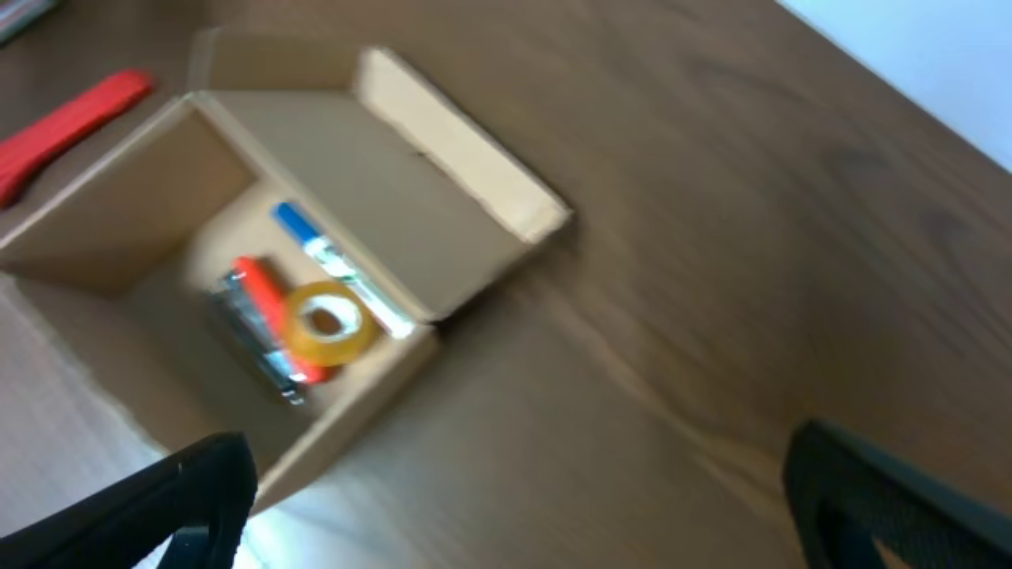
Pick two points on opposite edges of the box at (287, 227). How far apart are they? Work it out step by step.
True size ≈ 27.7 cm
Edge pixels: (117, 403), (426, 84)
Apparent size = √((426 − 117)² + (403 − 84)²) = 444 px
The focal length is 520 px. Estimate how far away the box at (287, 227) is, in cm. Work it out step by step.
Distance from the camera = focal length × true size / apparent size = 520 × 27.7 / 444 = 32.4 cm
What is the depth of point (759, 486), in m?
0.347
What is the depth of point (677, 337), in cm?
36.8
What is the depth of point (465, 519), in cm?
33.4
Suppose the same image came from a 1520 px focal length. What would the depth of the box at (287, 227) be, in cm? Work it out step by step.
Distance from the camera = focal length × true size / apparent size = 1520 × 27.7 / 444 = 94.8 cm
